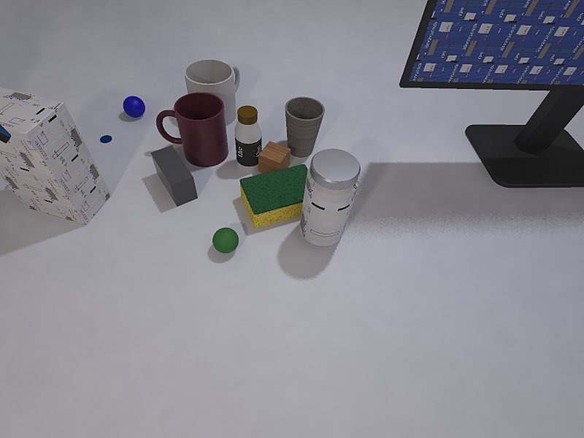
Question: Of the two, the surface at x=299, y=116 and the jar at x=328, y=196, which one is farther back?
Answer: the surface at x=299, y=116

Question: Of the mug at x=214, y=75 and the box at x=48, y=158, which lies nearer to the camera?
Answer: the box

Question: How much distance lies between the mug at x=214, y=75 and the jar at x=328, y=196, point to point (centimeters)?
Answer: 39.3cm

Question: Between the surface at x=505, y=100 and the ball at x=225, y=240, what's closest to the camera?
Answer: the ball at x=225, y=240

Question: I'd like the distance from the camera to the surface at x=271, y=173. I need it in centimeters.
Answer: 53.5cm

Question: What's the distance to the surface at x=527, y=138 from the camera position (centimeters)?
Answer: 64.0cm

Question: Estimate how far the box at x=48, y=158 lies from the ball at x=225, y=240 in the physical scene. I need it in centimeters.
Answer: 22.9cm

